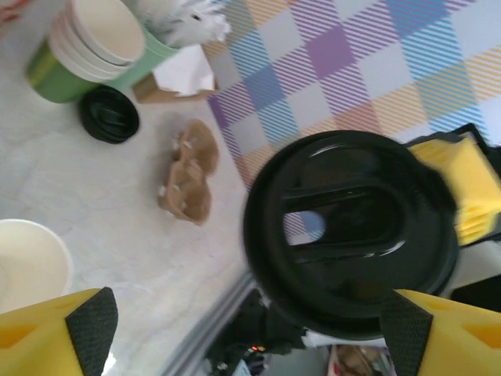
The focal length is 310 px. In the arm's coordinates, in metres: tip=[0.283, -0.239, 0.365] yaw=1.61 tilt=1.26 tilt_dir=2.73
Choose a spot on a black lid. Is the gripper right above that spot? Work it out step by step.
Black lid: at (385, 207)
Going straight down, the gripper lands: left of the picture
Gap right in the picture ≈ 0.041 m
Gap up in the picture ≈ 0.039 m
Picture right, in the arm's axes = (cos(yaw), sin(yaw)) = (cos(1.61), sin(1.61)) = (-0.039, 0.999)
Picture up, in the arm's axes = (-sin(yaw), cos(yaw)) = (-0.999, -0.039)
Move = gap right × picture right + gap up × picture up = 0.041 × (-0.039, 0.999) + 0.039 × (-0.999, -0.039) = (-0.041, 0.039) m
New position = tip + move = (0.283, -0.239) + (-0.041, 0.039) = (0.242, -0.200) m
Distance to move = √((-0.041)² + 0.039²) = 0.057 m
Lined up (within 0.02 m)? 0.057 ≥ 0.02, so no
